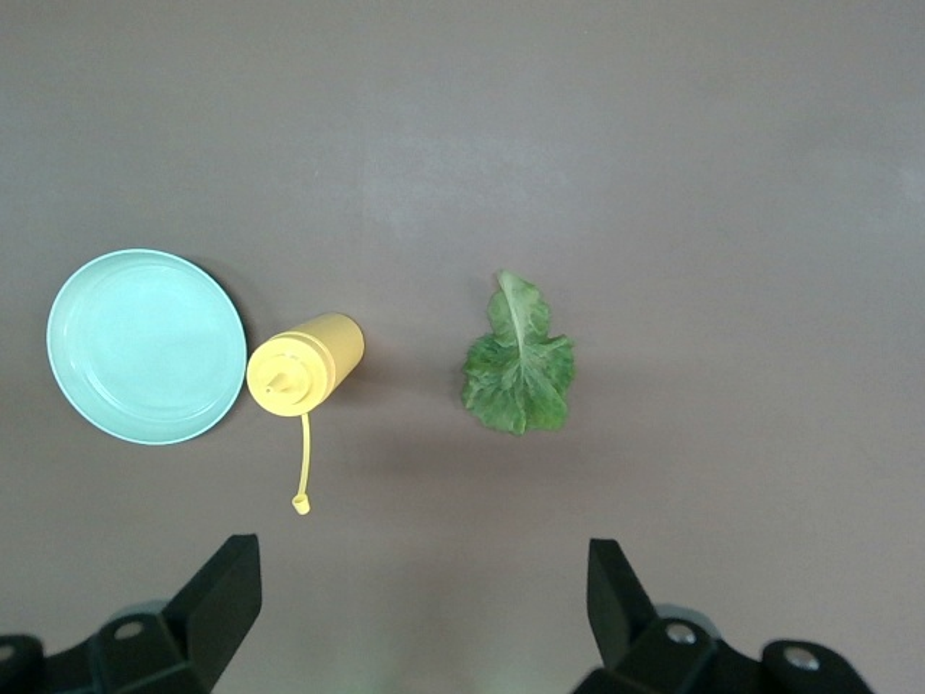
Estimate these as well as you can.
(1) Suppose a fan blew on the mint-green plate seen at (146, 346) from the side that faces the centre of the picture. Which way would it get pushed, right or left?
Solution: Left
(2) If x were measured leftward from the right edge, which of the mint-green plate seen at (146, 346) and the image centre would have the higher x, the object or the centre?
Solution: The object
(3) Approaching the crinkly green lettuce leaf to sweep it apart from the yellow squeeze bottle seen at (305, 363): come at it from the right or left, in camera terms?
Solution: Left
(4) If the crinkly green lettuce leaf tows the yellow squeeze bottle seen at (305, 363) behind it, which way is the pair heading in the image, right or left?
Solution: Right
